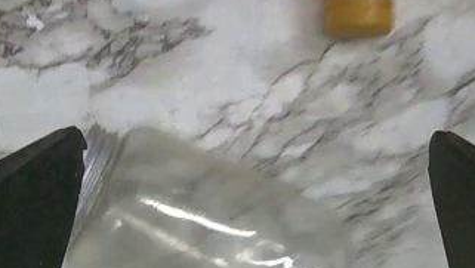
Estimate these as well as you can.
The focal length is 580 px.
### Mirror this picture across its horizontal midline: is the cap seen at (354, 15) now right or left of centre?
right

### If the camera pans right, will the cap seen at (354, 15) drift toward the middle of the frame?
yes

